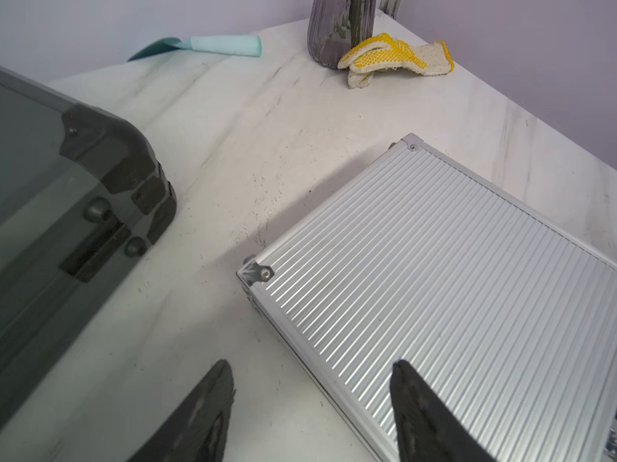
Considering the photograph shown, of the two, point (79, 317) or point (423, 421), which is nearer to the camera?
point (423, 421)

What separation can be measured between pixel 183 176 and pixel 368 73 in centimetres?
30.4

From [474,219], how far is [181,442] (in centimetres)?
22.9

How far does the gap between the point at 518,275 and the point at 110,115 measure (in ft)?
1.02

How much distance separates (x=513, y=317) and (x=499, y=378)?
4.1 centimetres

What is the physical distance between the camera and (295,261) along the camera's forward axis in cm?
18.5

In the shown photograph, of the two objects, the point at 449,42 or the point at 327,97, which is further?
the point at 449,42

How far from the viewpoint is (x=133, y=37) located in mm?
377

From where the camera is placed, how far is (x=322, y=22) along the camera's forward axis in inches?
15.08

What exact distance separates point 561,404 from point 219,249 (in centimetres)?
26.8

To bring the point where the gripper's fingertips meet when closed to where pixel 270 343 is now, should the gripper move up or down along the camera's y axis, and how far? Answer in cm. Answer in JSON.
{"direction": "down", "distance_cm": 3.8}

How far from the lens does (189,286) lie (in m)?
0.23

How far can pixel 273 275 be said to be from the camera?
179 mm

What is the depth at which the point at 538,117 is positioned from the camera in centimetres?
44.1

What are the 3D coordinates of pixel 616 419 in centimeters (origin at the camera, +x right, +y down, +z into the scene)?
(19.5, 11.2, 15.9)

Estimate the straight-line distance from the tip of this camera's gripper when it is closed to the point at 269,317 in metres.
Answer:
0.08

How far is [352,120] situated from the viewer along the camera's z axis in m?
0.36

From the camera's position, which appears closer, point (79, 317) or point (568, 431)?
point (568, 431)

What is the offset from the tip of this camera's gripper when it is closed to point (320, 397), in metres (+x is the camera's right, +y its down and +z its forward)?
(0.006, 0.069, 0.102)

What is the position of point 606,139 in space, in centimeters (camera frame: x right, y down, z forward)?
(46.4, -13.3, 38.6)

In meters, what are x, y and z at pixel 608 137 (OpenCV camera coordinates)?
(0.465, -0.136, 0.383)

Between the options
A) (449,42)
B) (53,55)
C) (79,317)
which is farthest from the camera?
(449,42)

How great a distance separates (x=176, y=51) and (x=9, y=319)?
0.41 metres

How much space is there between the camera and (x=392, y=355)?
15.9 cm

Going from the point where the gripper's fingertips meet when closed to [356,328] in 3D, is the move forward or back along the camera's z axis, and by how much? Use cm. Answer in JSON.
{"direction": "forward", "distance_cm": 7.0}

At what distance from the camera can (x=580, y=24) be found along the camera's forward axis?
363mm

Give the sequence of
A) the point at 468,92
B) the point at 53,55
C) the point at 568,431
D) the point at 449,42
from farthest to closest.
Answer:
the point at 449,42
the point at 468,92
the point at 53,55
the point at 568,431
